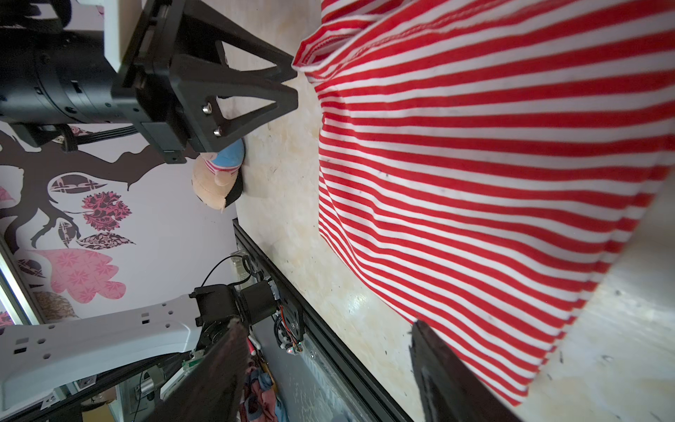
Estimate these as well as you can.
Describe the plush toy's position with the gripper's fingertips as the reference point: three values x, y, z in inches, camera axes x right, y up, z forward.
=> -8.5, 4.3, 14.0
